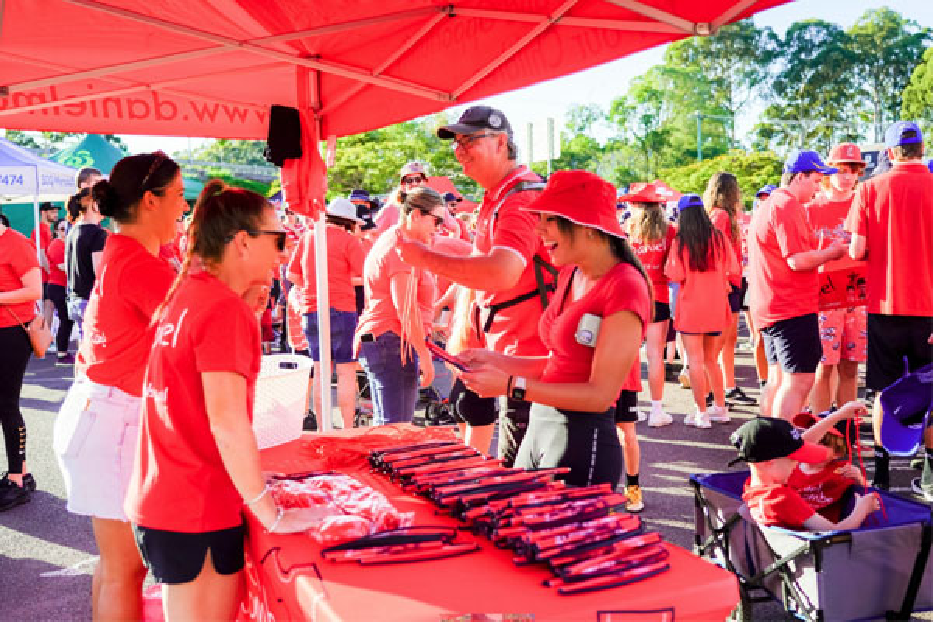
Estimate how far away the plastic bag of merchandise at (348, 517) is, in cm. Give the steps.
Opposite edges: (269, 485), (413, 519)
True size ≈ 39.5 cm
Size in pixels = √((413 − 269)² + (519 − 485)²) = 148 px
Focal length ≈ 760 px
Depth = focal length × true size ÷ size in pixels = 760 × 39.5 ÷ 148 = 202.8 cm
